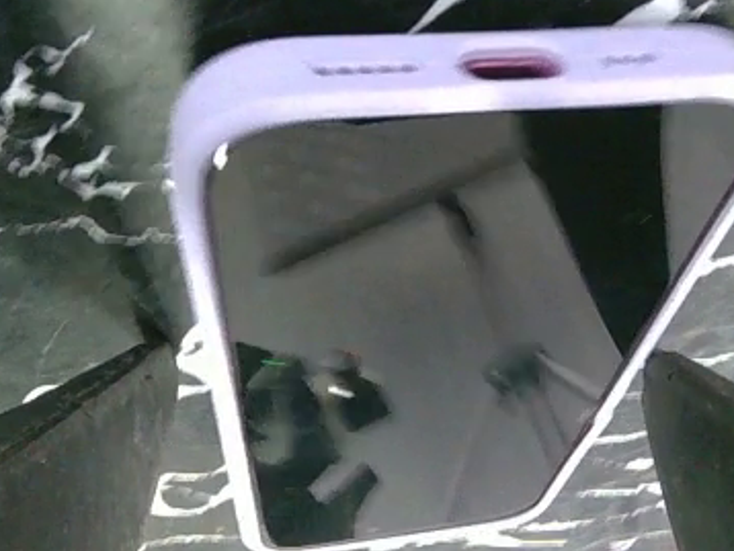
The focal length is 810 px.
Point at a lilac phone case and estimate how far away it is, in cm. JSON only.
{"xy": [290, 80], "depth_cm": 8.7}
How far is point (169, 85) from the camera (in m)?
0.100
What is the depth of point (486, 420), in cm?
15.5
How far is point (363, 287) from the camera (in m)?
0.115
